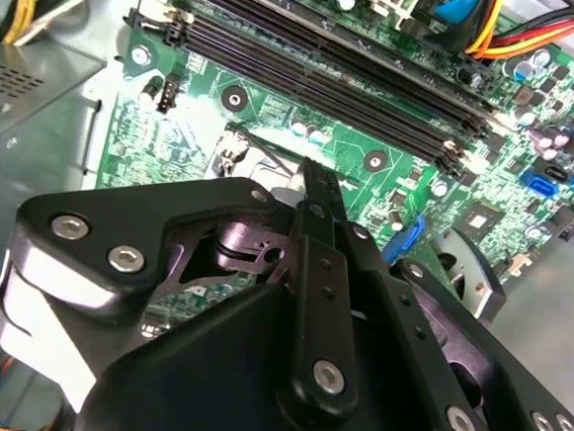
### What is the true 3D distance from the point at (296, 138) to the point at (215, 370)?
About 140 millimeters.

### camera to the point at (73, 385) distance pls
About 69 millimeters.

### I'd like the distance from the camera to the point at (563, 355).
About 206 millimeters.

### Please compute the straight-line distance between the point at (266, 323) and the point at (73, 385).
About 36 millimeters.

